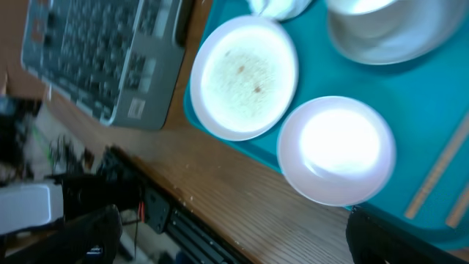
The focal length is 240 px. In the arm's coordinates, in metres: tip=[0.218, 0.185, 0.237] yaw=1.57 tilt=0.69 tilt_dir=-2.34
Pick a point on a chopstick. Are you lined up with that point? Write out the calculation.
Chopstick: pixel (462, 133)
Spot straight below the gripper: (330, 164)
Offset right in the image ≈ 0.123 m
Offset up in the image ≈ 0.038 m
Image right, in the arm's axes = (cos(yaw), sin(yaw)) = (cos(1.57), sin(1.57)) = (0.001, 1.000)
Image up, in the arm's axes = (-sin(yaw), cos(yaw)) = (-1.000, 0.001)
Move = offset right × image right + offset up × image up = 0.123 × (0.001, 1.000) + 0.038 × (-1.000, 0.001) = (-0.038, 0.123) m
Target = tip + move = (0.218, 0.185) + (-0.038, 0.123) = (0.180, 0.308) m
Distance to move = √((-0.038)² + 0.123²) = 0.129 m
Lined up (within 0.02 m)? 0.129 ≥ 0.02, so no
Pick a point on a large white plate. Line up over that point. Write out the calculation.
Large white plate: pixel (254, 30)
Spot straight below the gripper: (330, 164)
Offset right in the image ≈ -0.105 m
Offset up in the image ≈ 0.194 m
Image right, in the arm's axes = (cos(yaw), sin(yaw)) = (cos(1.57), sin(1.57)) = (0.001, 1.000)
Image up, in the arm's axes = (-sin(yaw), cos(yaw)) = (-1.000, 0.001)
Move = offset right × image right + offset up × image up = -0.105 × (0.001, 1.000) + 0.194 × (-1.000, 0.001) = (-0.194, -0.105) m
Target = tip + move = (0.218, 0.185) + (-0.194, -0.105) = (0.024, 0.080) m
Distance to move = √((-0.194)² + (-0.105)²) = 0.221 m
Lined up already (within 0.02 m)? 0.221 ≥ 0.02, so no
